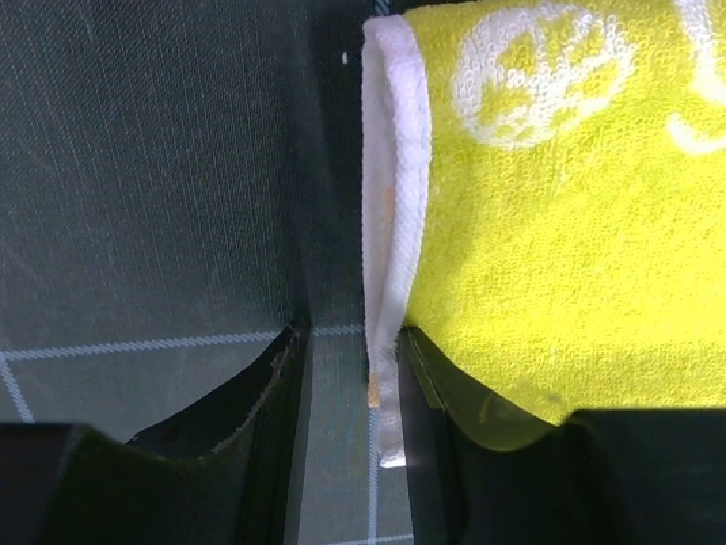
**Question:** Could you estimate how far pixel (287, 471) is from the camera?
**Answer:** It's 10.1 cm away.

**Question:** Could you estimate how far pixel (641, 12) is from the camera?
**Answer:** It's 10.2 cm away.

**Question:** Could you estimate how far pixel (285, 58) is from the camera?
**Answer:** It's 11.5 cm away.

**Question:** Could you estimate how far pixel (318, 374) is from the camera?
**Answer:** It's 16.3 cm away.

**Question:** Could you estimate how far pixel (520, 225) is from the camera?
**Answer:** It's 12.6 cm away.

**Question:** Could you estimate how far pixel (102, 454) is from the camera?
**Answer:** It's 3.7 cm away.

